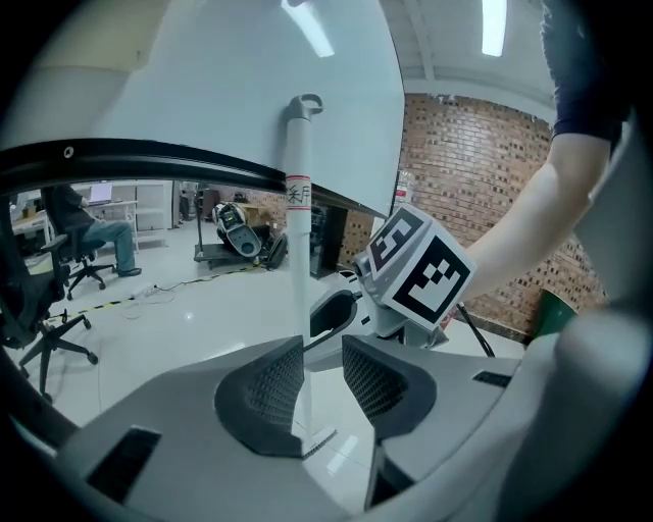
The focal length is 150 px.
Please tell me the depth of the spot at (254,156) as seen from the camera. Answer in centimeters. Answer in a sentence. Relative to the camera, the spot at (254,156) sits at a depth of 10.9 centimeters.
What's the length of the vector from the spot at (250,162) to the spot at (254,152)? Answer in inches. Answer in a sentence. As the crow flies, the spot at (250,162) to the spot at (254,152) is 0.4 inches.
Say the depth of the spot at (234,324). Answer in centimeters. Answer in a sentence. The distance between the lens and the spot at (234,324) is 94.3 centimeters.
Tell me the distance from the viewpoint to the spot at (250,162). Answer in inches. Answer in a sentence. From the lens, the spot at (250,162) is about 4.3 inches away.
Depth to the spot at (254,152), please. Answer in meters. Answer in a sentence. From the lens, the spot at (254,152) is about 0.108 meters away.
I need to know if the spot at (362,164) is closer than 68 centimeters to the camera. yes
